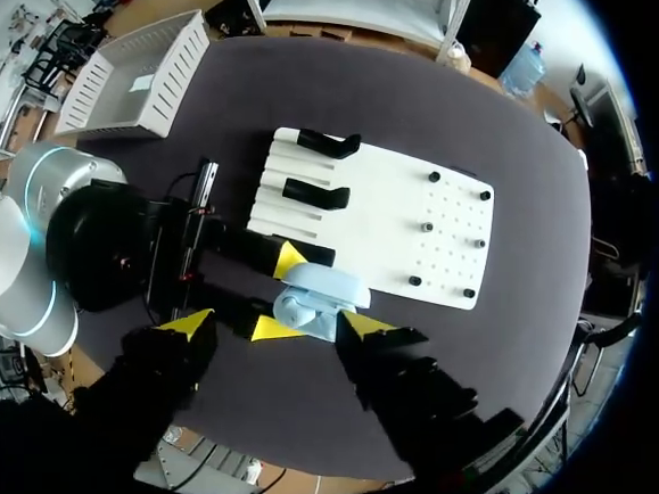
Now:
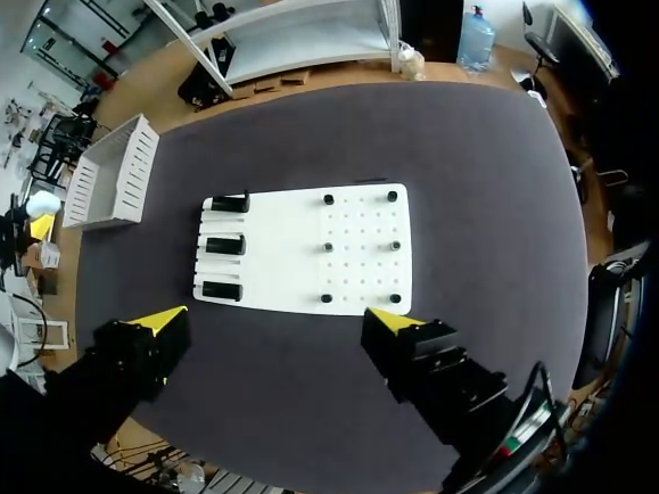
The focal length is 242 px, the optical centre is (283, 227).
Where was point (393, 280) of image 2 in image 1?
[469, 276]
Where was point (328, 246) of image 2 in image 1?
[429, 226]
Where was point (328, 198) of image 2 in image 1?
[434, 175]
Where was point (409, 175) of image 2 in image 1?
[494, 179]
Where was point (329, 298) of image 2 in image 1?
[418, 281]
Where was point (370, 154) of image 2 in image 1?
[469, 146]
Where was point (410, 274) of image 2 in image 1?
[482, 274]
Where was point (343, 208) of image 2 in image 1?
[443, 191]
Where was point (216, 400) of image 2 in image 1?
[246, 378]
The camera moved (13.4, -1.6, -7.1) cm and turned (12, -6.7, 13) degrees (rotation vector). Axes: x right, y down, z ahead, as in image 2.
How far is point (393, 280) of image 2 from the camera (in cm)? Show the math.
Same point in image 1: (469, 276)
Lens distortion: too large to triangulate
Estimated depth ≈ 25.2 cm
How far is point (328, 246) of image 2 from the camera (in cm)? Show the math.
Same point in image 1: (429, 226)
Lens distortion: too large to triangulate
Estimated depth ≈ 28.3 cm
